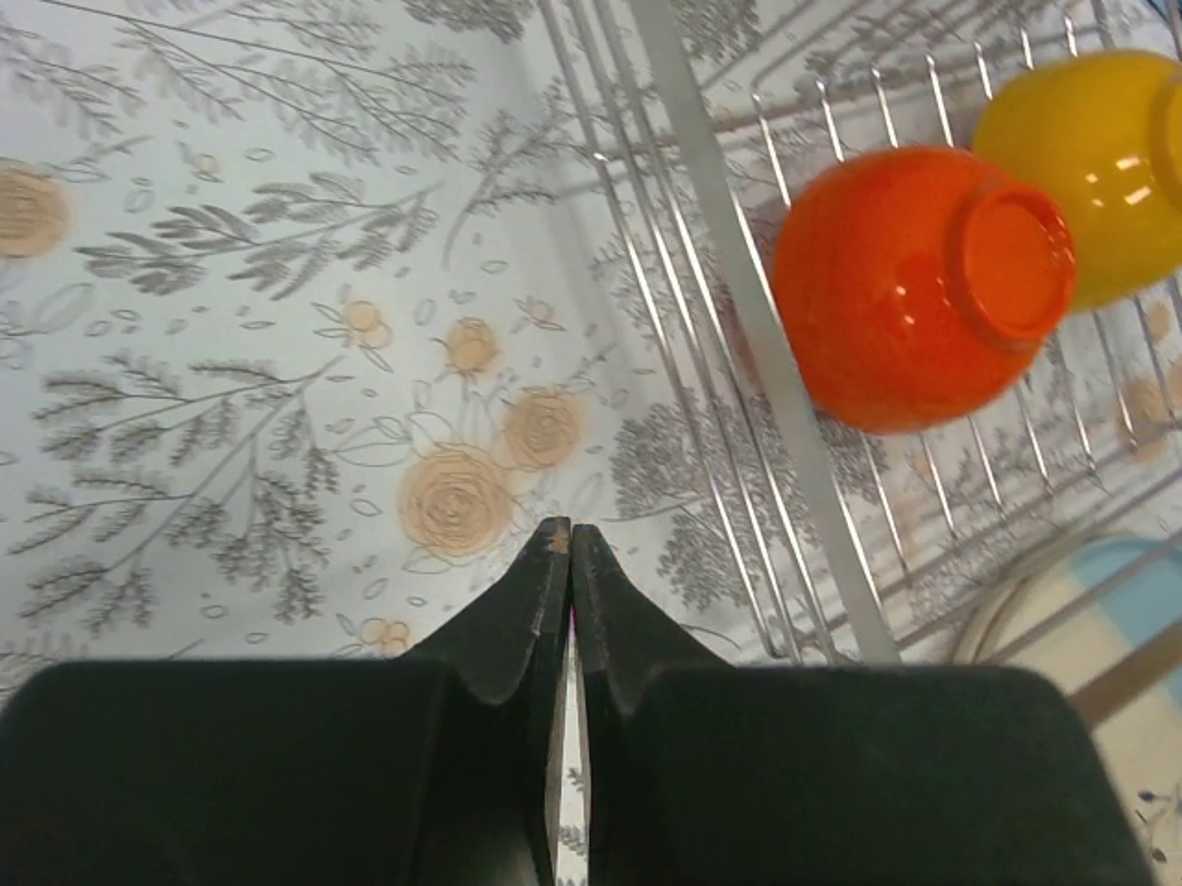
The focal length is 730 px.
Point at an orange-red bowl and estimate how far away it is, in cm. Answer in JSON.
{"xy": [926, 268], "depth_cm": 23.0}
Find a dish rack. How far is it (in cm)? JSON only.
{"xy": [856, 567], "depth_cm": 17.8}
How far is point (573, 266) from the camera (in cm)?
27.3
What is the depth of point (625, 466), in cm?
27.9
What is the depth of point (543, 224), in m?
0.270
